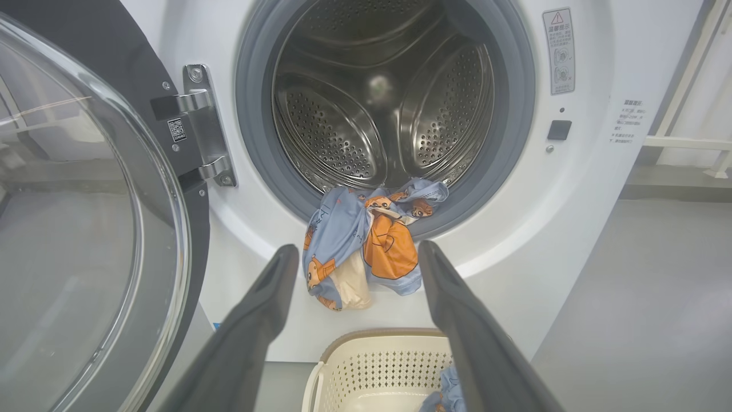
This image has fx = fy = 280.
In terms of distance to the camera, between the cream basket near (377,367) and the white washing machine near (572,189) the larger belongs to the cream basket.
The Euclidean distance from the white washing machine near (572,189) to the cream basket near (377,367) measures 42 cm.
In the comparison between the surface at (559,175) and the surface at (639,195), the closer to the camera is the surface at (559,175).
How much farther the surface at (634,260) is than the surface at (349,191) from the camera: 42 cm.
In this image, the depth of the surface at (335,300) is roughly 39 cm.
The picture puts the surface at (538,357) at a depth of 56 cm.
The surface at (608,169) sits 32 cm from the camera.
distance from the surface at (349,191) to the surface at (608,169) is roughly 32 cm
